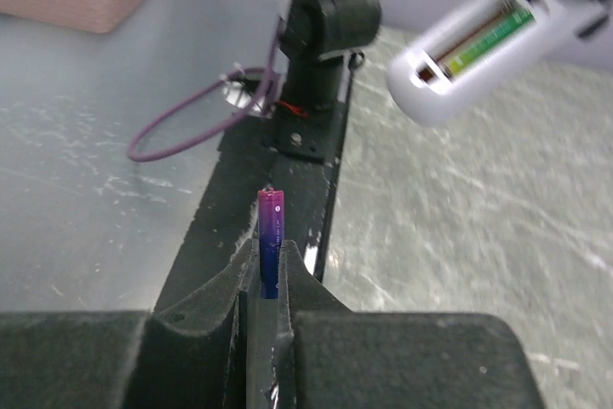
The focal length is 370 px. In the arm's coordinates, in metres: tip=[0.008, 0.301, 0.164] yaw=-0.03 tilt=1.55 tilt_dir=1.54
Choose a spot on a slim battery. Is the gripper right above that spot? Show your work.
Slim battery: at (271, 231)
Where the gripper would land: (270, 249)
Gap right in the picture ~ 0.000 m
Gap up in the picture ~ 0.000 m
Picture right, in the arm's axes = (cos(yaw), sin(yaw)) = (cos(-0.03), sin(-0.03)) = (1.000, -0.030)
Picture up, in the arm's axes = (-sin(yaw), cos(yaw)) = (0.030, 1.000)
Move = gap right * picture right + gap up * picture up = 0.000 * (1.000, -0.030) + 0.000 * (0.030, 1.000) = (0.000, 0.000) m
Goal = tip + move = (0.008, 0.301) + (0.000, 0.000) = (0.008, 0.301) m
Distance to move = sqrt(0.000**2 + 0.000**2) = 0.000 m
Lined up (within 0.02 m)? 0.000 < 0.02, so yes
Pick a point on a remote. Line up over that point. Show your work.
Remote: at (475, 43)
Where the gripper would land: (270, 249)
Gap right in the picture ~ 0.096 m
Gap up in the picture ~ 0.096 m
Picture right, in the arm's axes = (cos(yaw), sin(yaw)) = (cos(-0.03), sin(-0.03)) = (1.000, -0.030)
Picture up, in the arm's axes = (-sin(yaw), cos(yaw)) = (0.030, 1.000)
Move = gap right * picture right + gap up * picture up = 0.096 * (1.000, -0.030) + 0.096 * (0.030, 1.000) = (0.099, 0.093) m
Goal = tip + move = (0.008, 0.301) + (0.099, 0.093) = (0.107, 0.394) m
Distance to move = sqrt(0.099**2 + 0.093**2) = 0.136 m
Lined up already (within 0.02 m)? 0.136 >= 0.02, so no
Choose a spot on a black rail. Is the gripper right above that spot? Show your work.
Black rail: at (208, 221)
Where the gripper would land: (270, 249)
Gap right in the picture ~ -0.049 m
Gap up in the picture ~ 0.117 m
Picture right, in the arm's axes = (cos(yaw), sin(yaw)) = (cos(-0.03), sin(-0.03)) = (1.000, -0.030)
Picture up, in the arm's axes = (-sin(yaw), cos(yaw)) = (0.030, 1.000)
Move = gap right * picture right + gap up * picture up = -0.049 * (1.000, -0.030) + 0.117 * (0.030, 1.000) = (-0.045, 0.118) m
Goal = tip + move = (0.008, 0.301) + (-0.045, 0.118) = (-0.037, 0.419) m
Distance to move = sqrt((-0.045)**2 + 0.118**2) = 0.126 m
Lined up (within 0.02 m)? 0.126 >= 0.02, so no
